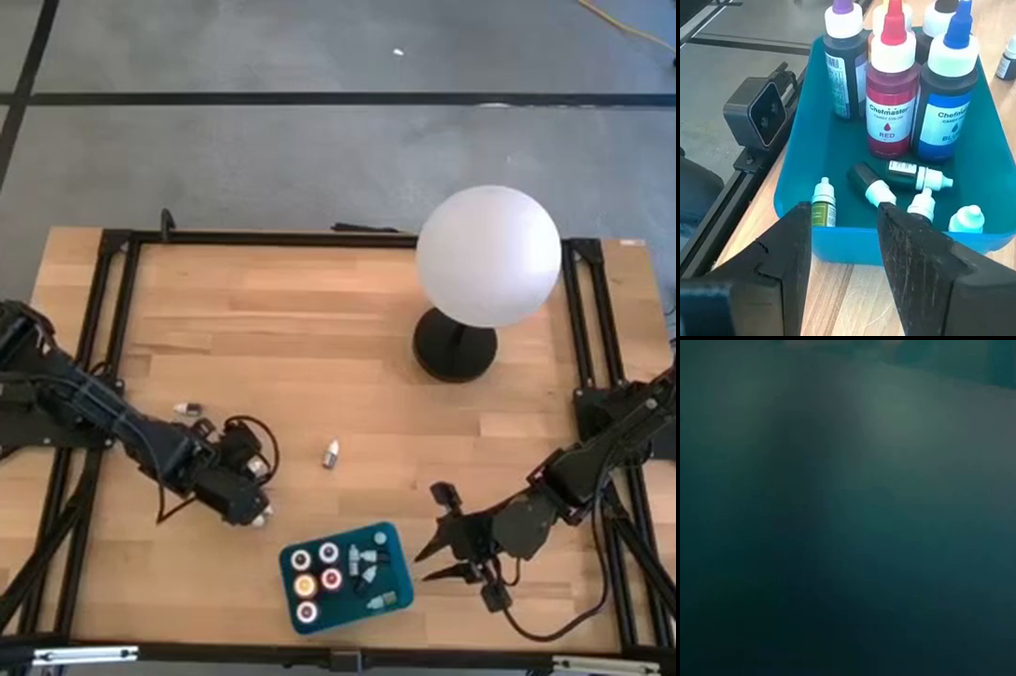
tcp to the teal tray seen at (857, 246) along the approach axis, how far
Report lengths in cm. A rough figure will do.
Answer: 4
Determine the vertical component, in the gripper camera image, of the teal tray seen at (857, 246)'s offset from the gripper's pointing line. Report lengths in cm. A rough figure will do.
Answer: down by 4
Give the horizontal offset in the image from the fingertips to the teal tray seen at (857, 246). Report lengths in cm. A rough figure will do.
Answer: right by 1
